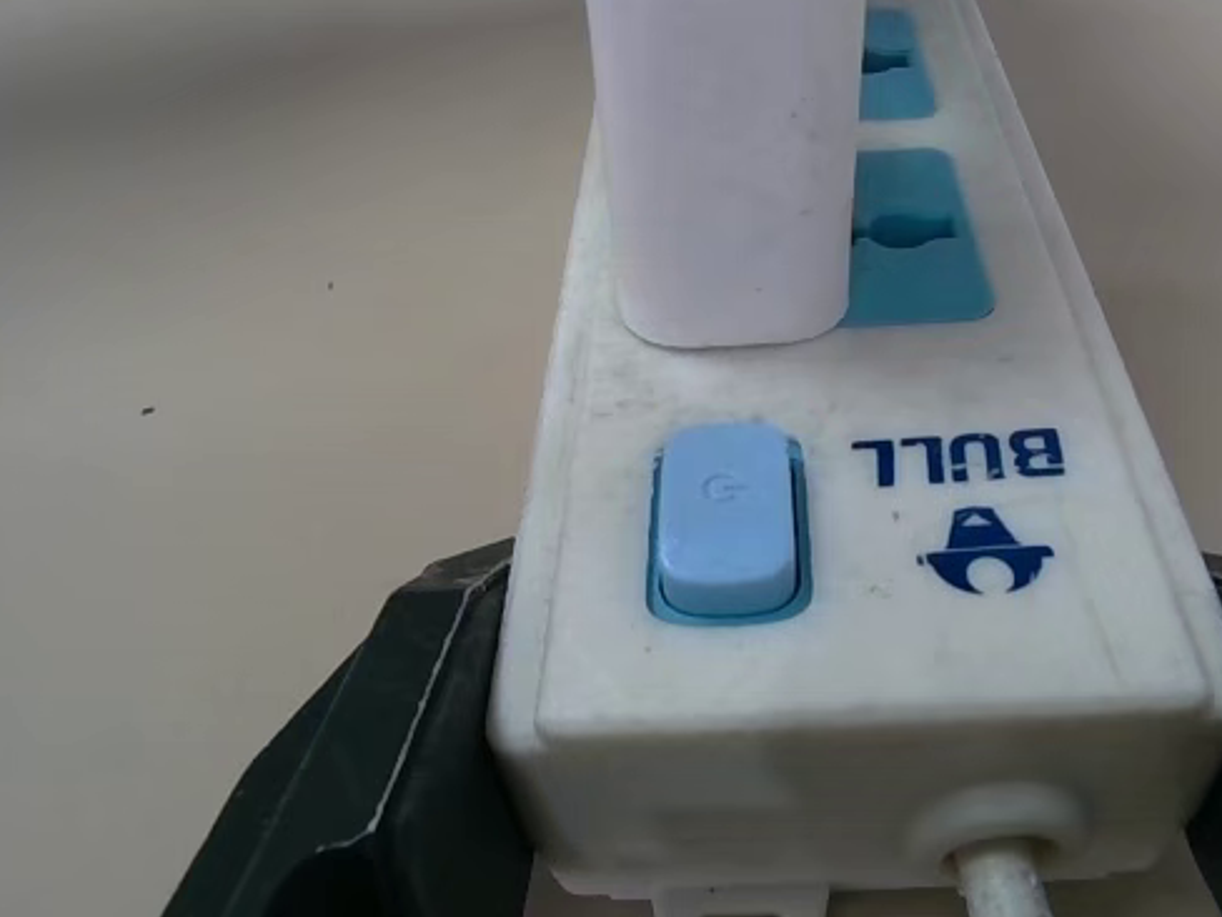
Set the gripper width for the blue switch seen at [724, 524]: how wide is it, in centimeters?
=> Around 1.2 centimeters
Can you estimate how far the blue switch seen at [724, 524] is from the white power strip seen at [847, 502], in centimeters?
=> Around 1.1 centimeters
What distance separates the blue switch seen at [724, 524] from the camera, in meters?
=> Around 0.076 meters
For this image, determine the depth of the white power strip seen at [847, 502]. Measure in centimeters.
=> Around 8.0 centimeters
